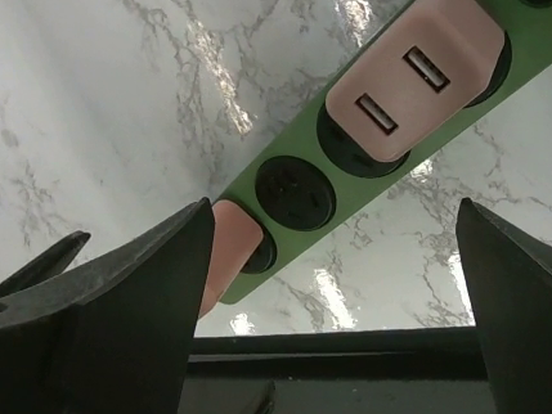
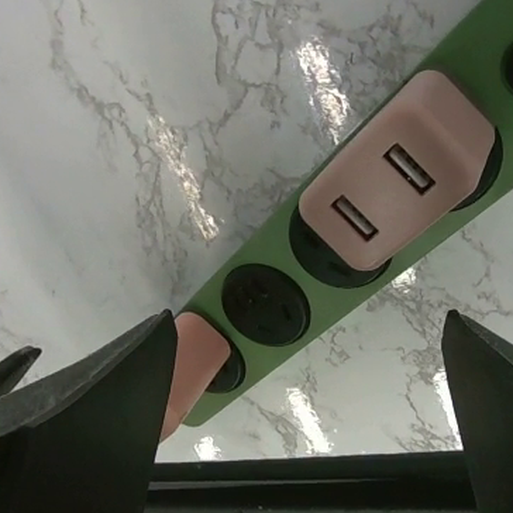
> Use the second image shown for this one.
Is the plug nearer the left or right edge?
Right.
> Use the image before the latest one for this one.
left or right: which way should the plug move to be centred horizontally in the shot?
Left.
